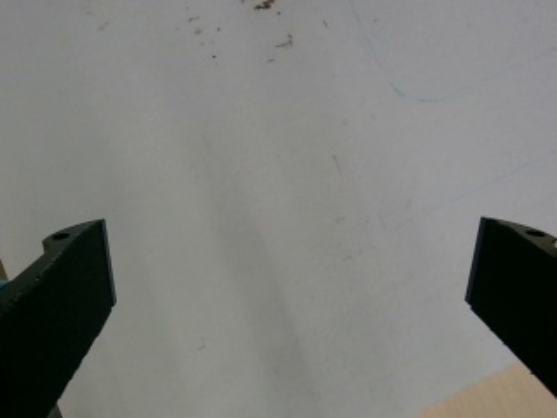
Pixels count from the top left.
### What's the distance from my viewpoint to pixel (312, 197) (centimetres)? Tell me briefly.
The camera sees pixel (312, 197) at a depth of 27.2 centimetres.

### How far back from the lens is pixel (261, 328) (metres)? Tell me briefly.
The camera is separated from pixel (261, 328) by 0.257 metres.

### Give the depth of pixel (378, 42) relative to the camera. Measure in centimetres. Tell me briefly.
Pixel (378, 42) sits 29.1 centimetres from the camera.

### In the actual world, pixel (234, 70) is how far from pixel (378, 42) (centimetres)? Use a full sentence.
Measured in 3D, the distance from pixel (234, 70) to pixel (378, 42) is 11.2 centimetres.

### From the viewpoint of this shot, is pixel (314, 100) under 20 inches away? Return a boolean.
True

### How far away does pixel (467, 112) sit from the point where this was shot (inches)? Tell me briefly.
Pixel (467, 112) sits 11.7 inches from the camera.

